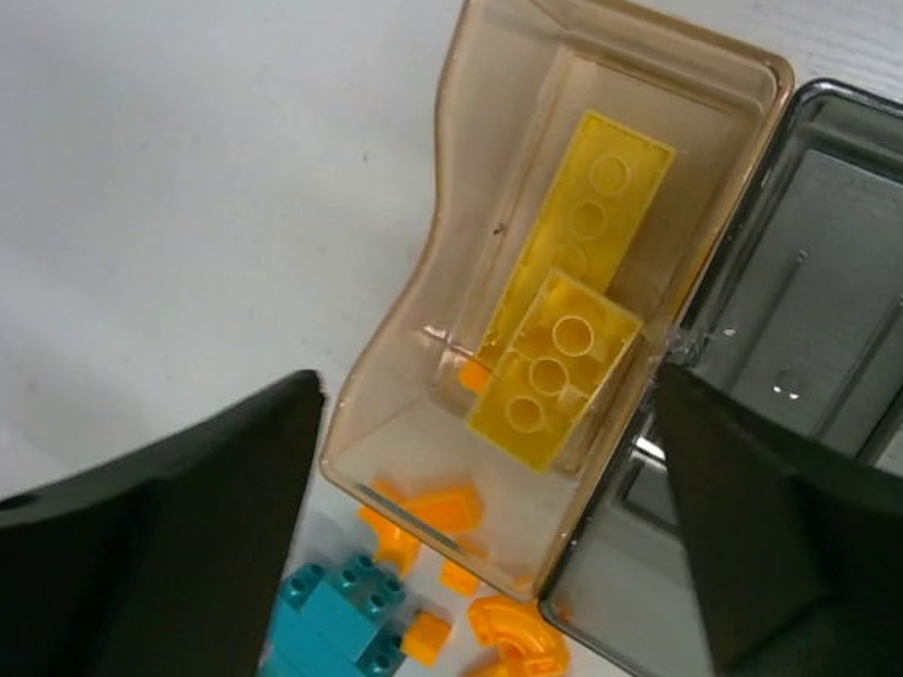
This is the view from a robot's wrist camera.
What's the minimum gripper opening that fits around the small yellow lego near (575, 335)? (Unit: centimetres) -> 3.0 centimetres, roughly.
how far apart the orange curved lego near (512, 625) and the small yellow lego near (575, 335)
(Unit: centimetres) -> 13.3 centimetres
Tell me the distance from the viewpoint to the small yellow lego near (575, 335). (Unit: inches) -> Close to 7.5 inches.
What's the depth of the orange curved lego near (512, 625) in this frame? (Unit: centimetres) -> 24.9 centimetres.
